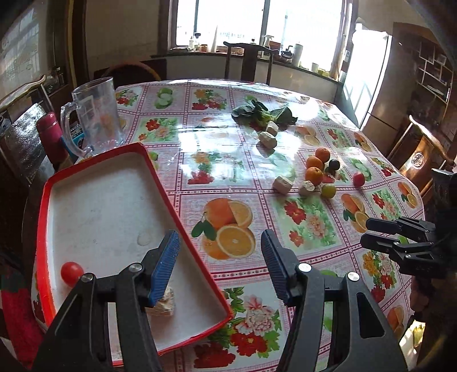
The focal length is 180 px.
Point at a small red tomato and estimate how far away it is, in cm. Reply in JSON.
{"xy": [357, 178], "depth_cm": 29.7}
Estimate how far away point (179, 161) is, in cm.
30.3
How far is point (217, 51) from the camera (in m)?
1.29
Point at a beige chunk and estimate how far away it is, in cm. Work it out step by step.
Position in the image: (268, 141)
Edges: (260, 132), (275, 147)
Size in pixels = sqrt((275 - 260)**2 + (147 - 132)**2) = 21 px
Physical size ~ 4.3 cm
Distance from the camera = focal length * physical size / size in pixels = 180 * 4.3 / 21 = 36.9 cm
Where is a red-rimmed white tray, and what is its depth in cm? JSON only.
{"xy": [107, 209], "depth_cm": 21.7}
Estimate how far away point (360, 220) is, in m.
0.24
